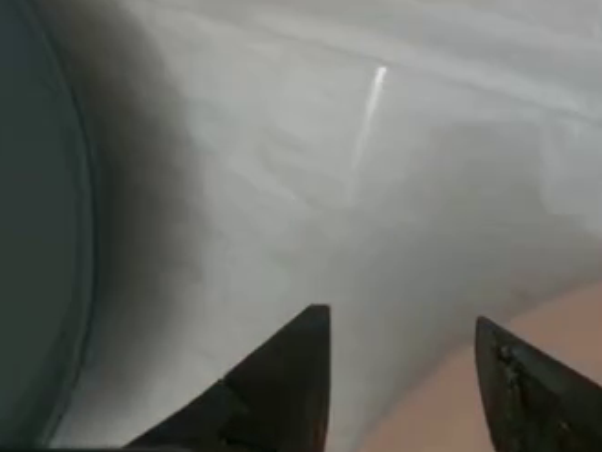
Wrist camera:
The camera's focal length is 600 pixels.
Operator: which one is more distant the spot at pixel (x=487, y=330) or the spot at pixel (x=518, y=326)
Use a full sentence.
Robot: Looking at the spot at pixel (x=487, y=330) and the spot at pixel (x=518, y=326), the one further back is the spot at pixel (x=518, y=326).
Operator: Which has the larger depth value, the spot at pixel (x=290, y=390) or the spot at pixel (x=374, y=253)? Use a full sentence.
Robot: Ranking the spot at pixel (x=290, y=390) and the spot at pixel (x=374, y=253) by depth, the farther comes out as the spot at pixel (x=374, y=253).
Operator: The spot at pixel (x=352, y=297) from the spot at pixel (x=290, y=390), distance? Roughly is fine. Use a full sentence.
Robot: The distance separating the spot at pixel (x=352, y=297) and the spot at pixel (x=290, y=390) is roughly 8 cm.
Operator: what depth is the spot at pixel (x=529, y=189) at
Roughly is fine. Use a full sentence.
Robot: In camera coordinates, the spot at pixel (x=529, y=189) has a depth of 14 cm.
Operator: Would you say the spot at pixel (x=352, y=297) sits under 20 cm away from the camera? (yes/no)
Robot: yes
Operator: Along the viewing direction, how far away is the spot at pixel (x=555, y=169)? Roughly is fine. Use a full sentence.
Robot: From the lens, the spot at pixel (x=555, y=169) is about 13 cm away.
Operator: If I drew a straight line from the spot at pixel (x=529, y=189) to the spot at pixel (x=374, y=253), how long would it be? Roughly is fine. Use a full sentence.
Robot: Taking depth into account, the spot at pixel (x=529, y=189) and the spot at pixel (x=374, y=253) are 4 cm apart.
